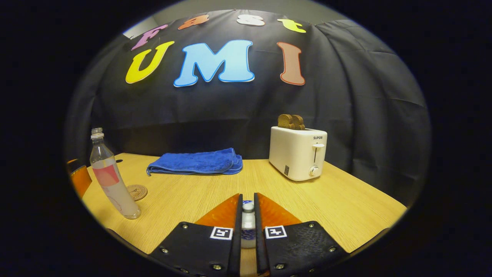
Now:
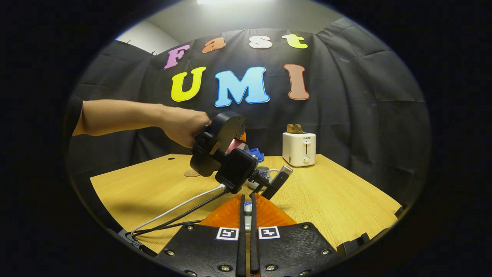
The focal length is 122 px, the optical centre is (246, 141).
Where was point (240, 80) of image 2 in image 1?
[215, 53]
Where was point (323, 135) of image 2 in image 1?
hidden
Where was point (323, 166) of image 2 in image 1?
[332, 177]
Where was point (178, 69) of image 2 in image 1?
[144, 47]
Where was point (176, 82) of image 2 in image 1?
[136, 61]
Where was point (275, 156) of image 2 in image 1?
[258, 160]
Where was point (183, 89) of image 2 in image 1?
[141, 68]
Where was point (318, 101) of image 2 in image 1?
[315, 90]
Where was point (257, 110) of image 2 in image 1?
[235, 93]
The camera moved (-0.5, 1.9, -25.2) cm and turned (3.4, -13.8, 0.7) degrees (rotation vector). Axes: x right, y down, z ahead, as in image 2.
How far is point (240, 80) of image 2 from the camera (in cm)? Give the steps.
Same point in image 1: (215, 53)
Lens distortion: too large to triangulate
Depth ≈ 72.4 cm
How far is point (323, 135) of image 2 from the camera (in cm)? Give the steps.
Same point in image 1: hidden, so can't triangulate
Depth ≈ 70.8 cm
